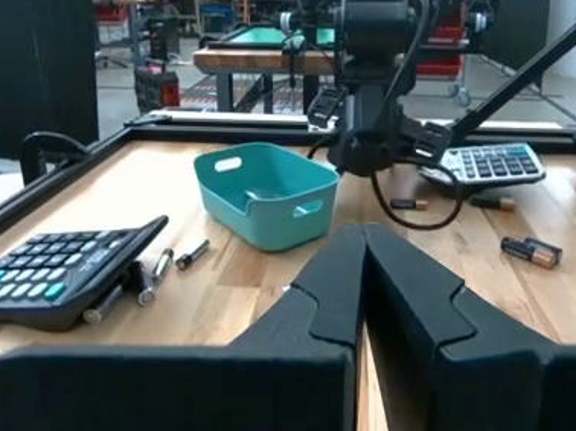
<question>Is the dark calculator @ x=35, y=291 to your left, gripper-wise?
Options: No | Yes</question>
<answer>Yes</answer>
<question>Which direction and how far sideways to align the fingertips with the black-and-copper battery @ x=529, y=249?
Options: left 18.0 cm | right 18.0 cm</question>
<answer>right 18.0 cm</answer>
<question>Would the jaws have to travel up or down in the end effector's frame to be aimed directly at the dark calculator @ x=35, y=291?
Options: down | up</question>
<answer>down</answer>
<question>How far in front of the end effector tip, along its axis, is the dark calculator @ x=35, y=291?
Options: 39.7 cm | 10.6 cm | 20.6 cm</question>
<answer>20.6 cm</answer>
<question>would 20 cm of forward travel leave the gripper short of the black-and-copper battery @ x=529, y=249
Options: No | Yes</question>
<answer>Yes</answer>
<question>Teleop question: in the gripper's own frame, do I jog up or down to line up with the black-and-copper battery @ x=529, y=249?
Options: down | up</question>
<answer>down</answer>
